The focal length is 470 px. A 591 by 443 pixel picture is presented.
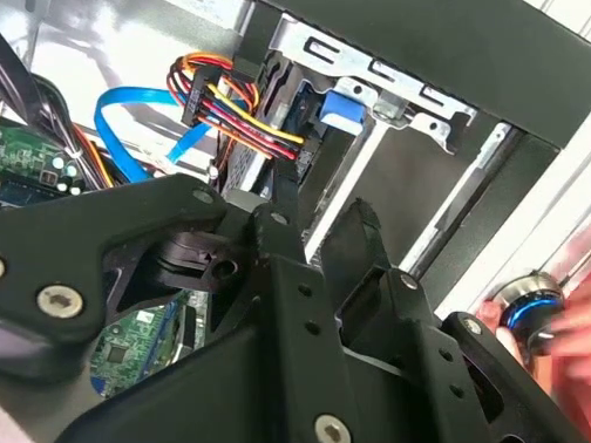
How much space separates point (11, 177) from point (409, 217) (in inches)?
10.66

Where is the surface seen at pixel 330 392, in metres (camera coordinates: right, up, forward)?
(0.005, -0.025, 0.069)

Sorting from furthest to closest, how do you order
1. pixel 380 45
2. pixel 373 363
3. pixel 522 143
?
pixel 522 143 → pixel 380 45 → pixel 373 363

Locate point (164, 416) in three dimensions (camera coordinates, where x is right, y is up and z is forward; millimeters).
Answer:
(-18, -26, 61)

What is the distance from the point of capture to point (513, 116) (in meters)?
0.175

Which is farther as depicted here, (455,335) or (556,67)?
(556,67)

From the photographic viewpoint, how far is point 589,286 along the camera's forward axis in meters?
0.418

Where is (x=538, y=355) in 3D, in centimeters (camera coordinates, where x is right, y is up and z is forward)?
(23.4, -12.9, 44.5)

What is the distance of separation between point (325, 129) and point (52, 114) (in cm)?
15.3

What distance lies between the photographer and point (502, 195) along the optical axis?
0.630 feet

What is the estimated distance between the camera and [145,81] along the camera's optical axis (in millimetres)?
319

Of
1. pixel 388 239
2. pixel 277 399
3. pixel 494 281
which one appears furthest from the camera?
pixel 494 281

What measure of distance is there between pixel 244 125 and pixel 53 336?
135 mm

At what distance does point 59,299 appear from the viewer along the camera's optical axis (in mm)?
66

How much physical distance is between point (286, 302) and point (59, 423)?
40 mm

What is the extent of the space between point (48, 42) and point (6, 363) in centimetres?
29.9

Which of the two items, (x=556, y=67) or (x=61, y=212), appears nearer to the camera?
(x=61, y=212)

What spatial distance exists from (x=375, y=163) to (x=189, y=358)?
10.58 inches

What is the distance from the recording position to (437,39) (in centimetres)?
15.8

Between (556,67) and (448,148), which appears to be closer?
(556,67)

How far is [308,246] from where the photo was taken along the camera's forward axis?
21.7 cm

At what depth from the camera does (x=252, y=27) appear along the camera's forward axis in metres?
0.152

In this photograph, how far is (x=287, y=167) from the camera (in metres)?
0.156
